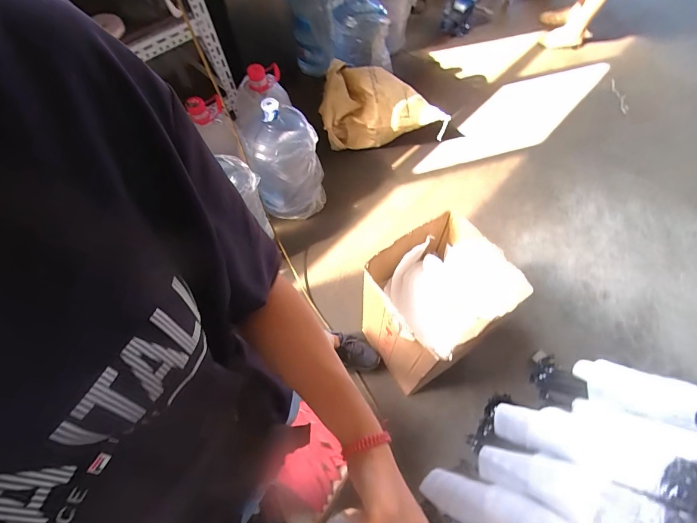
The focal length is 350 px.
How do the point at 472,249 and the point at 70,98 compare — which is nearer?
the point at 70,98

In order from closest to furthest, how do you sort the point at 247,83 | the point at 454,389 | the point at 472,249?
the point at 472,249 → the point at 454,389 → the point at 247,83

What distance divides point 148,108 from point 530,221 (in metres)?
1.572

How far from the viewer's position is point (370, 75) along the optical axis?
1.438 meters

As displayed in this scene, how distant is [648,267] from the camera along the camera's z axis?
1.364 metres

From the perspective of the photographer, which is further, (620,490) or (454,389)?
(454,389)

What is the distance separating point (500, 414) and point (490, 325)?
8.89 inches

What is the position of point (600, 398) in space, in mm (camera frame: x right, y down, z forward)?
(388, 211, 540)

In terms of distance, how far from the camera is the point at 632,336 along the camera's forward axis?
4.204ft

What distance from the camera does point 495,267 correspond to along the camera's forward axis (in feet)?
2.826

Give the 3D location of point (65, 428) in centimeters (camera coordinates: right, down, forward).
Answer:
(-12.3, 7.3, 15.3)

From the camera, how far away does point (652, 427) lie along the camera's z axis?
48.1 cm

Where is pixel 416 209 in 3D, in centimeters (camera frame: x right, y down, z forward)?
(31.5, -24.0, 161.3)

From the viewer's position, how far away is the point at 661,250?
1.460 metres

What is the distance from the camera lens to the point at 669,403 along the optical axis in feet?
1.543

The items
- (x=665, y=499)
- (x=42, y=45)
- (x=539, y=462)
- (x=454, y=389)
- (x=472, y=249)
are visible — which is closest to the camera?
(x=42, y=45)

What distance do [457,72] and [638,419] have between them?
5.890 ft

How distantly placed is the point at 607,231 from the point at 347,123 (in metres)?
1.189

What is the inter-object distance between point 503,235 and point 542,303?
12.33 inches

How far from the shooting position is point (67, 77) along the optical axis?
150 mm

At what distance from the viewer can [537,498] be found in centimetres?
44.8

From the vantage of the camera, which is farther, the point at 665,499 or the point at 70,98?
the point at 665,499

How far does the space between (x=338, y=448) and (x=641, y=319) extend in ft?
3.930
